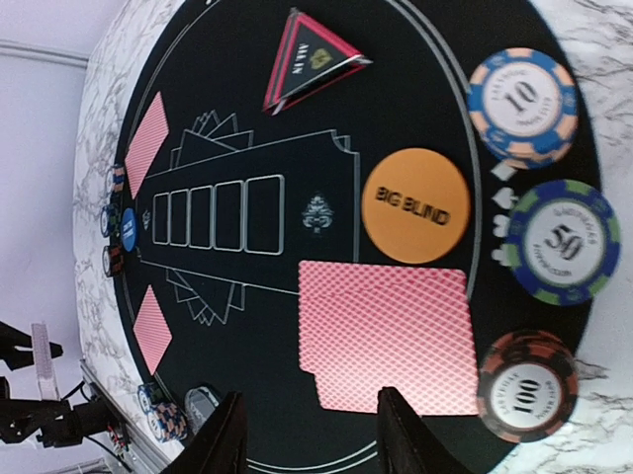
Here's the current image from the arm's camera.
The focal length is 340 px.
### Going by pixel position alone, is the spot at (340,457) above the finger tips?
no

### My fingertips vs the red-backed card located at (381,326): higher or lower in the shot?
lower

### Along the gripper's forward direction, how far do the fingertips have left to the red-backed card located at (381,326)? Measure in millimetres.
56 mm

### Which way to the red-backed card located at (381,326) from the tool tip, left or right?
right

